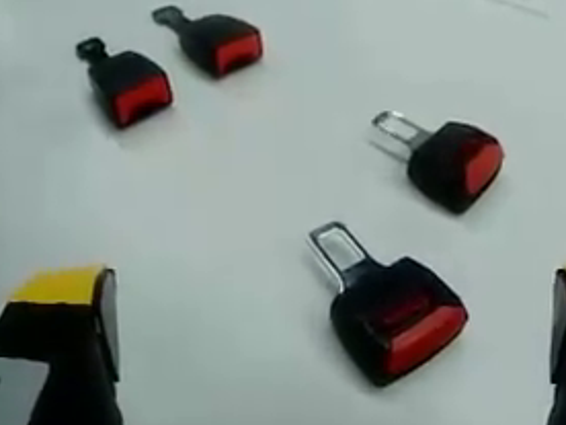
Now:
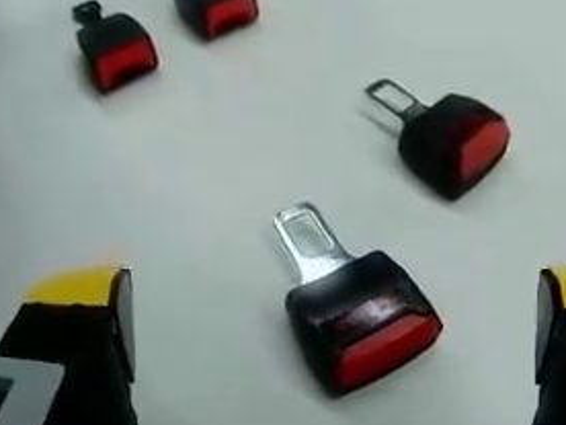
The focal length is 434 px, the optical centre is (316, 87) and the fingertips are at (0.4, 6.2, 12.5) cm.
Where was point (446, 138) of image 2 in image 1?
[449, 161]
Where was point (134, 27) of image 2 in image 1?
[147, 65]
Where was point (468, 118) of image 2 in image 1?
[467, 142]
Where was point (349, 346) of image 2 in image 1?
[396, 337]
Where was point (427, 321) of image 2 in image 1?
[458, 311]
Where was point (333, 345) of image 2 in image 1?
[380, 337]
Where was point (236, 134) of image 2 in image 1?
[257, 164]
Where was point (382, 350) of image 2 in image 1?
[424, 337]
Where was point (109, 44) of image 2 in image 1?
[125, 81]
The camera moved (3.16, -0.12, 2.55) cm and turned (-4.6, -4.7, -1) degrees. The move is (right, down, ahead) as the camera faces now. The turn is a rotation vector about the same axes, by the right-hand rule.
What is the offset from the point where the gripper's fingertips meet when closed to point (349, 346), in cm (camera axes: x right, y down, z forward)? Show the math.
Same point in image 1: (396, 337)
Lens distortion: too large to triangulate
Estimated depth ≈ 13.5 cm
Right of the camera ≈ 1.2 cm
Down from the camera ≈ 9.3 cm
Offset = (right, down, depth) − fingertips = (1.2, 9.3, 13.5) − (0.4, 6.2, 12.5) = (0.8, 3.1, 1.0) cm
Between the fingers? no
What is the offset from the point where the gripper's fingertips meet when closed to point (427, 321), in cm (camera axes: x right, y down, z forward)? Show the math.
Same point in image 1: (458, 311)
Lens distortion: too large to triangulate
Estimated depth ≈ 14.3 cm
Right of the camera ≈ 4.2 cm
Down from the camera ≈ 8.8 cm
Offset = (right, down, depth) − fingertips = (4.2, 8.8, 14.3) − (0.4, 6.2, 12.5) = (3.8, 2.6, 1.8) cm
Between the fingers? no
